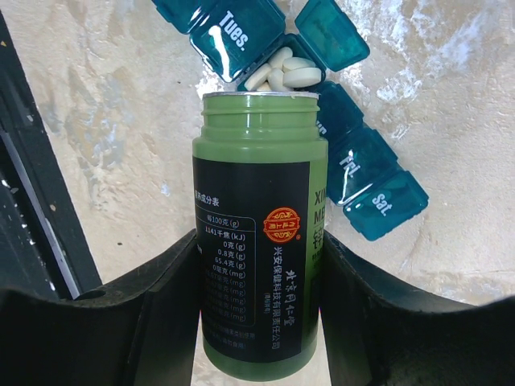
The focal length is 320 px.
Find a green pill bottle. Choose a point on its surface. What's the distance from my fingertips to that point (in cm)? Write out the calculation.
Where the fingertips would meet: at (260, 236), depth ≈ 14.9 cm
Green pill bottle: at (260, 150), depth ≈ 9.5 cm
Ahead = object depth - fingertip depth = 9.5 - 14.9 = -5.4 cm
Right of the fingertips ≈ 0.0 cm
Down from the fingertips ≈ -3.2 cm
Distance = √(ahead² + right² + down²) = √((-5.4)² + 0.0² + (-3.2)²) = 6.3 cm
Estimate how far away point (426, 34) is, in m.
0.153
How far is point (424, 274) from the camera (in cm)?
21.3
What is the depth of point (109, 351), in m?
0.058
